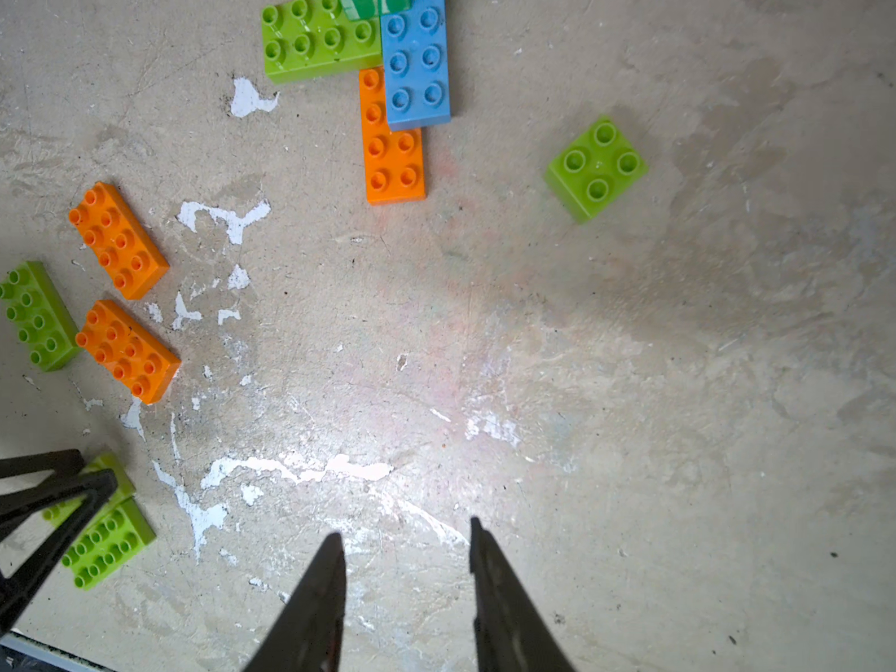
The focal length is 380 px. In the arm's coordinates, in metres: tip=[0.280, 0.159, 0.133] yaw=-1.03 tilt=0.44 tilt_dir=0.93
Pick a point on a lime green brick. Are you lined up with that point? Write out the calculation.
Lime green brick: at (597, 167)
Going straight down, the gripper lands at: (446, 420)
Error right in the picture ≈ 0.070 m
Error up in the picture ≈ 0.120 m
Picture right, in the arm's axes = (cos(yaw), sin(yaw)) = (cos(-1.03), sin(-1.03)) = (0.515, -0.857)
Picture up, in the arm's axes = (-sin(yaw), cos(yaw)) = (0.857, 0.515)
Move = error right * picture right + error up * picture up = 0.070 * (0.515, -0.857) + 0.120 * (0.857, 0.515) = (0.139, 0.002) m
Target = tip + move = (0.280, 0.159) + (0.139, 0.002) = (0.419, 0.161) m
Distance to move = sqrt(0.139^2 + 0.002^2) = 0.139 m
Lined up (within 0.02 m)? 0.139 >= 0.02, so no
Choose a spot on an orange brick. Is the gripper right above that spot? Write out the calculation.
Orange brick: at (127, 252)
Going straight down, the gripper lands at: (446, 420)
Error right in the picture ≈ -0.196 m
Error up in the picture ≈ 0.091 m
Picture right, in the arm's axes = (cos(yaw), sin(yaw)) = (cos(-1.03), sin(-1.03)) = (0.515, -0.857)
Picture up, in the arm's axes = (-sin(yaw), cos(yaw)) = (0.857, 0.515)
Move = error right * picture right + error up * picture up = -0.196 * (0.515, -0.857) + 0.091 * (0.857, 0.515) = (-0.023, 0.215) m
Target = tip + move = (0.280, 0.159) + (-0.023, 0.215) = (0.257, 0.374) m
Distance to move = sqrt((-0.023)^2 + 0.215^2) = 0.216 m
Lined up (within 0.02 m)? 0.216 >= 0.02, so no
